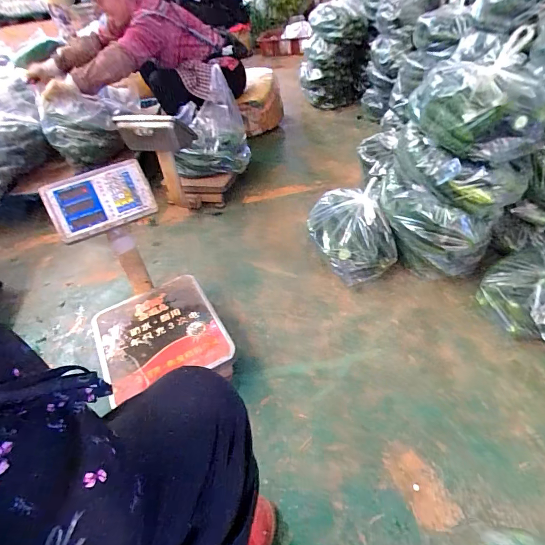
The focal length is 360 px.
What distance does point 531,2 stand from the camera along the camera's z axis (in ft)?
3.285

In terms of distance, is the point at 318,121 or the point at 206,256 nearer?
the point at 206,256

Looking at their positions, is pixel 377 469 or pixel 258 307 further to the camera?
pixel 258 307

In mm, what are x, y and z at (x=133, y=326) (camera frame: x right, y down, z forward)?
(-360, 140, 935)

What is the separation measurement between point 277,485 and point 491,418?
0.477m

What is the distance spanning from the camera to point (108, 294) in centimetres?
115.3

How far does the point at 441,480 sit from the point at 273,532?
1.110 ft

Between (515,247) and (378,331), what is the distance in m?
0.488

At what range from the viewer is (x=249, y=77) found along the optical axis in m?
1.681

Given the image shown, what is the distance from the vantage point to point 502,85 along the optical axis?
0.766 m

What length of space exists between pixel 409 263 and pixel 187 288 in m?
0.660

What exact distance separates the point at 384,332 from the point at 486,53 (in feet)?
3.019

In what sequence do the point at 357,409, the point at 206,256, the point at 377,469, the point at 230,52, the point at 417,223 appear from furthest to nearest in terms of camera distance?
the point at 230,52 > the point at 206,256 > the point at 417,223 > the point at 357,409 > the point at 377,469

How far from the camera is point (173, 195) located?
4.525 feet

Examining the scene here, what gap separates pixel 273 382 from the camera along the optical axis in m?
0.880

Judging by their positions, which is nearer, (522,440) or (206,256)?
(522,440)

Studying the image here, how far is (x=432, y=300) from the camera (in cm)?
101.3

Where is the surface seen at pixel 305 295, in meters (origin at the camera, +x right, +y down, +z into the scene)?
(0.098, 0.069, 1.064)

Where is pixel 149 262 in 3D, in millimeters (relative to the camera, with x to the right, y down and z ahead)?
(-417, -34, 1224)

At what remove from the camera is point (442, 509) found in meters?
0.674

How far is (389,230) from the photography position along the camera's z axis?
1086mm

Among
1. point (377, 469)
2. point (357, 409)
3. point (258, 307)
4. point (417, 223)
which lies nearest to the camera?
point (377, 469)

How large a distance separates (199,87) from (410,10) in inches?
42.00
